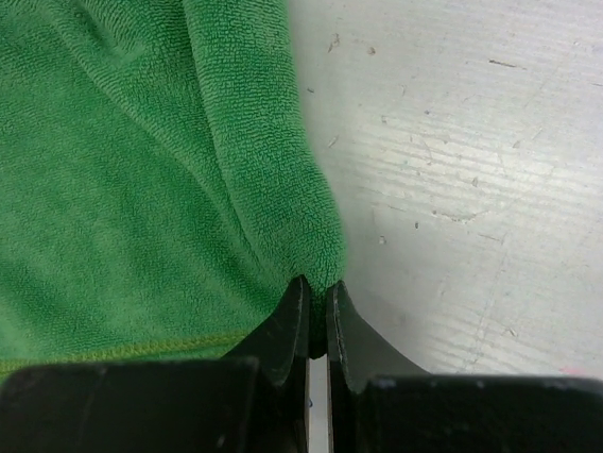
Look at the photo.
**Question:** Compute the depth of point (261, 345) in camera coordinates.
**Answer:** Maybe 0.088 metres.

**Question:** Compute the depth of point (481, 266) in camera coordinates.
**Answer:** Maybe 0.153 metres.

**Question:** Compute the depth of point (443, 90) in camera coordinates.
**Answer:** Maybe 0.155 metres.

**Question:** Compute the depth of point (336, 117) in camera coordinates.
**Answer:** Maybe 0.163 metres.

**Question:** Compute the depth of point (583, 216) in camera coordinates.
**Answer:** Maybe 0.146 metres.

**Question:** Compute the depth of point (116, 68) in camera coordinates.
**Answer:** Maybe 0.157 metres.

